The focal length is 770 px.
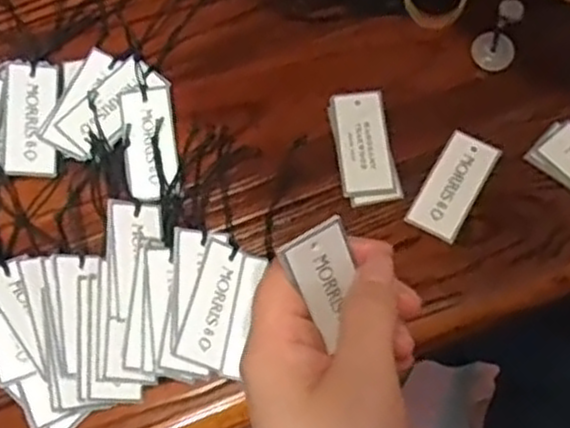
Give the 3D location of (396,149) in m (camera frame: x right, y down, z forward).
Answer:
(0.056, -0.032, 0.387)

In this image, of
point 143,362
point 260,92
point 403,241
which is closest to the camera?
point 143,362

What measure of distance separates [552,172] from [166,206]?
18.9cm

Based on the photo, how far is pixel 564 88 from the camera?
40.3 cm

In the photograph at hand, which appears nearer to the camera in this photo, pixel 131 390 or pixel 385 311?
pixel 385 311

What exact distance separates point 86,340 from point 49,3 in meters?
0.207

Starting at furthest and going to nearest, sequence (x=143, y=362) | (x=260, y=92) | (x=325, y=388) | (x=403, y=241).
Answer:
(x=260, y=92) → (x=403, y=241) → (x=143, y=362) → (x=325, y=388)

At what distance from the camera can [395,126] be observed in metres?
0.392

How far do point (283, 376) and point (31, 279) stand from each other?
15.0cm

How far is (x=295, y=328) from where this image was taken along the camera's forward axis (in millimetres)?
274

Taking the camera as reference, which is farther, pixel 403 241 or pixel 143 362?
pixel 403 241

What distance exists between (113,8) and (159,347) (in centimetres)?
20.5

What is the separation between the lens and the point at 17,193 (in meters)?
0.389

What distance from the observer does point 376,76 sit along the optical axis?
40.3cm

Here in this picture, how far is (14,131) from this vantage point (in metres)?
0.388

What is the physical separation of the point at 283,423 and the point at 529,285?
0.502 ft

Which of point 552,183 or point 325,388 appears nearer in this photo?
point 325,388

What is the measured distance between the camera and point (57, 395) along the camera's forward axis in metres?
0.330

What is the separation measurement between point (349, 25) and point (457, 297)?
0.162 metres

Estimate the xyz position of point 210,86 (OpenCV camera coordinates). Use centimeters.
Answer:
(-4.0, -6.8, 41.2)

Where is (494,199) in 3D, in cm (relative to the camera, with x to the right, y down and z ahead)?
(10.2, -0.7, 37.3)

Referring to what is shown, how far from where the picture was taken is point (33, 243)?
37.7 cm

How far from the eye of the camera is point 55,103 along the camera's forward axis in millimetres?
397
